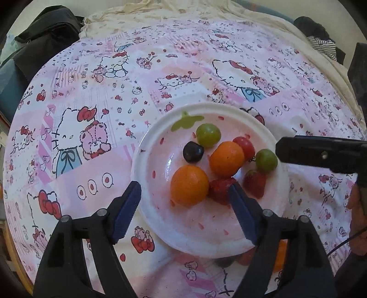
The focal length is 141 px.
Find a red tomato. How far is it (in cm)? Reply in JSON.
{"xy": [245, 145], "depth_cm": 16.9}
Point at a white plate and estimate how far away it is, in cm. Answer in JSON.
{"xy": [161, 128], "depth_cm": 17.8}
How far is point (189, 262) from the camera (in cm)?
11.7
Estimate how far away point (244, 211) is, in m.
0.078
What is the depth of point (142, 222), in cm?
13.1
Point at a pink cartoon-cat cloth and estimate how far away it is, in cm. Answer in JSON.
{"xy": [92, 114], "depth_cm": 18.4}
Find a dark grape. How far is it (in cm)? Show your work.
Location: (193, 152)
Endpoints: (183, 147), (201, 158)
Size in the image = sqrt((201 - 183)^2 + (158 - 147)^2) = 21 px
True size ≈ 2.5 cm
Distance = focal length * true size / size in the image = 141 * 2.5 / 21 = 16.8 cm
